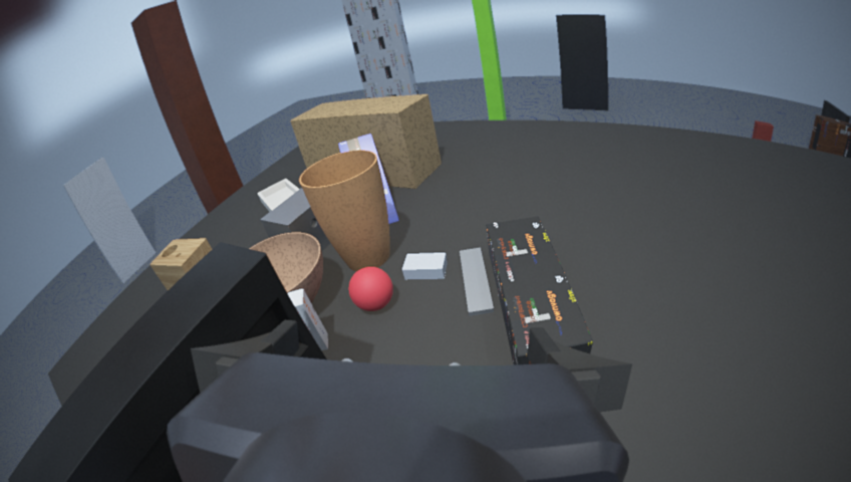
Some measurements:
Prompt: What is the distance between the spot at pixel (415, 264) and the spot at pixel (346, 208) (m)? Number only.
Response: 0.093

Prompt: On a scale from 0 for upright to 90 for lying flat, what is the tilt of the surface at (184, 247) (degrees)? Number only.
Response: 90

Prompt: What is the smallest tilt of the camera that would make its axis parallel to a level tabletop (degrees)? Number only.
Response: 35

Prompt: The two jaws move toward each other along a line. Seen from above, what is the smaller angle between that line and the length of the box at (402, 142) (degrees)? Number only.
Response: 27

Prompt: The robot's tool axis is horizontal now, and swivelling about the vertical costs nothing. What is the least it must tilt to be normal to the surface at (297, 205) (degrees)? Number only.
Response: 90

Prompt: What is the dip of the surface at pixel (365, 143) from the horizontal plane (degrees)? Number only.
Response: 41

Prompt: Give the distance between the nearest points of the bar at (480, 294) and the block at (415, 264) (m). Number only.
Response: 0.015

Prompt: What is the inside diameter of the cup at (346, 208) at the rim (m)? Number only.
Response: 0.080

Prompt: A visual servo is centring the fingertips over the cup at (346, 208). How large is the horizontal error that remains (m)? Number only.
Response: 0.244

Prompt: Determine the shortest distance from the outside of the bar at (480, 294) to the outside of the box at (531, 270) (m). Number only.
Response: 0.007

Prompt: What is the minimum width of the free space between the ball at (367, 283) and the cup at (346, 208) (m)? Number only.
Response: 0.029

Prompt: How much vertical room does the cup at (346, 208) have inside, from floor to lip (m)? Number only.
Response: 0.111

